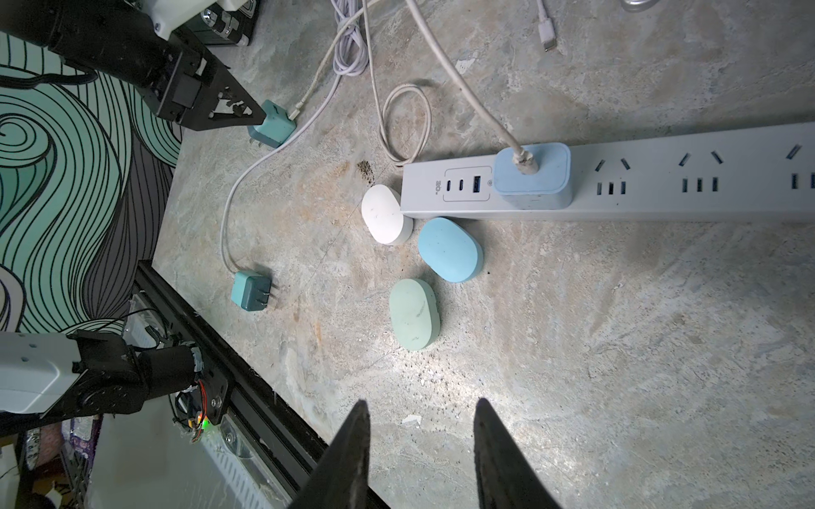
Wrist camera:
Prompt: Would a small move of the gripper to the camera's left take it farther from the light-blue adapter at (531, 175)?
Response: Yes.

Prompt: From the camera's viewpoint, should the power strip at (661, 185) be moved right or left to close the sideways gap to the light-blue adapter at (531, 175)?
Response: Left.

